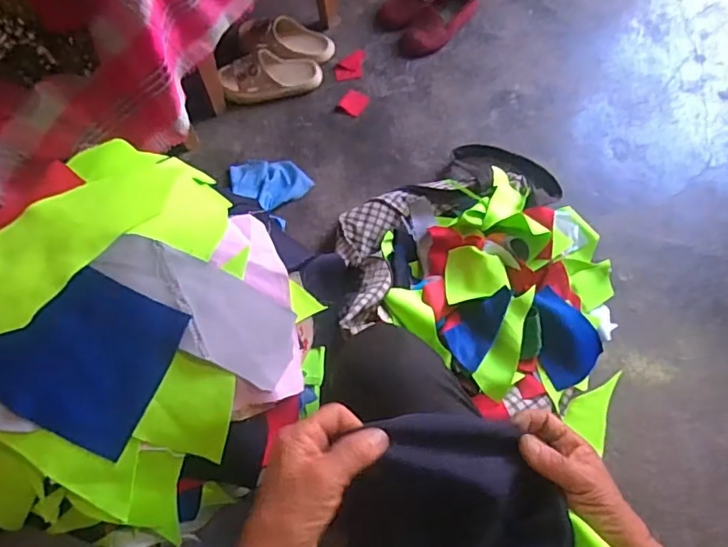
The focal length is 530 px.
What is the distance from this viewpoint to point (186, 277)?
17.15 inches

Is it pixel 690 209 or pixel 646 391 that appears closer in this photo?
pixel 646 391

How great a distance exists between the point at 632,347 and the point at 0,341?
91.4 centimetres

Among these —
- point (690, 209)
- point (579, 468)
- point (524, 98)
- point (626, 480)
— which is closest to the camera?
point (579, 468)

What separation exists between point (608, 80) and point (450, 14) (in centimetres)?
37.5

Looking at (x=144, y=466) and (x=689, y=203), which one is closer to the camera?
(x=144, y=466)

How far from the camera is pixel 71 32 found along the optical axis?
705mm

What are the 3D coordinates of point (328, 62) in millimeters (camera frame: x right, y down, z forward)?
(-79, -466, 1173)

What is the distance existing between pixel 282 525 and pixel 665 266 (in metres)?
0.926

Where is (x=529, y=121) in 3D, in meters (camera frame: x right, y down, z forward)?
(0.351, -0.322, 1.122)

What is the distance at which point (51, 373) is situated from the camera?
0.402 meters

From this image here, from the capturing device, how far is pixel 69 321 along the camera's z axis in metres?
0.411

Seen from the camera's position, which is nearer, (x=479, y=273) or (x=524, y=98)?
(x=479, y=273)

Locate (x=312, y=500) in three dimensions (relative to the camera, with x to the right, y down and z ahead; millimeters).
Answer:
(-32, 138, 323)

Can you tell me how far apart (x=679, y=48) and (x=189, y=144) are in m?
1.096

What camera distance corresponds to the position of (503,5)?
1.244 meters

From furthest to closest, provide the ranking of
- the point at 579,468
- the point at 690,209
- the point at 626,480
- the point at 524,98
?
the point at 524,98
the point at 690,209
the point at 626,480
the point at 579,468

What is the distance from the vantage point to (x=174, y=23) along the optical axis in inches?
30.32

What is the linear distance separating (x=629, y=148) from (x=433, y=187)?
0.442m

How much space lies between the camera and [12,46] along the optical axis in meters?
0.650

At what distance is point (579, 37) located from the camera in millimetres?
1230

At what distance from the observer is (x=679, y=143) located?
3.569 ft

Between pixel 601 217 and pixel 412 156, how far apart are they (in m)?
0.385
